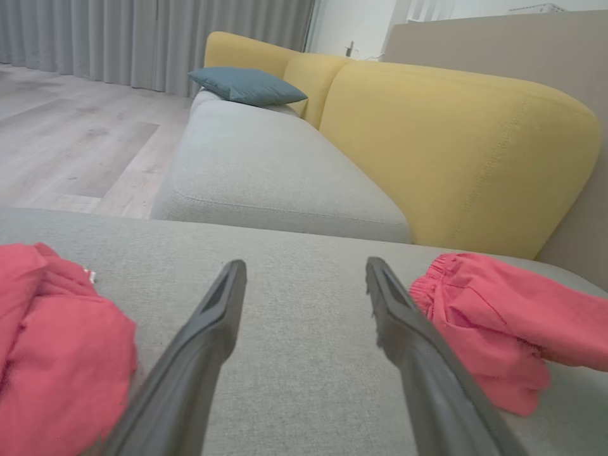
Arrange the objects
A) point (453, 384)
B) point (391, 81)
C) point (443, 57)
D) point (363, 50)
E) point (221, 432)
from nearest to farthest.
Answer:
point (453, 384) → point (221, 432) → point (391, 81) → point (443, 57) → point (363, 50)

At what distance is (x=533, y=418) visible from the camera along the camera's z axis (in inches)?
9.58

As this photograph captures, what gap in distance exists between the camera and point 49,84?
2.457 metres

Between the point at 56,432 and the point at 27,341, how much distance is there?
49 mm

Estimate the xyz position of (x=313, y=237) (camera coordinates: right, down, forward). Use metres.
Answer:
(0.013, 0.015, 0.456)

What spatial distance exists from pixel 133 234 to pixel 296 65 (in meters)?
2.201

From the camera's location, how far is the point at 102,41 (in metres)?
2.933

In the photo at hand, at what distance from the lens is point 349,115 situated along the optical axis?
125.8cm

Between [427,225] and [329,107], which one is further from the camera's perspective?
[329,107]

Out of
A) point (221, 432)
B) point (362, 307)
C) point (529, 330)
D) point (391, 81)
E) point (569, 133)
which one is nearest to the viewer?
point (221, 432)

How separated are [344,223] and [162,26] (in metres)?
3.382

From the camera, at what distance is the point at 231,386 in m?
0.211

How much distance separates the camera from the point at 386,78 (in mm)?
1057

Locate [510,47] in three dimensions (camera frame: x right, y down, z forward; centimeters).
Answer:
(63.4, -55.4, 94.6)

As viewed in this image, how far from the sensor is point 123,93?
2785mm

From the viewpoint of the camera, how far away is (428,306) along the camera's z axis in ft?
0.860

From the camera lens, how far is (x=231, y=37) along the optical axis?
254.3cm

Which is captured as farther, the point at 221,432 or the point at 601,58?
the point at 601,58

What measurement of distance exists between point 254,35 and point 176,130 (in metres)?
1.769

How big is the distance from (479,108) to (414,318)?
28.26 inches

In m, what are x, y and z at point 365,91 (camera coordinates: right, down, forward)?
(0.225, -0.498, 1.149)

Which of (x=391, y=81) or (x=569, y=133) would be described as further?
(x=391, y=81)

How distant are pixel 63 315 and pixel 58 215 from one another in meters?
0.273
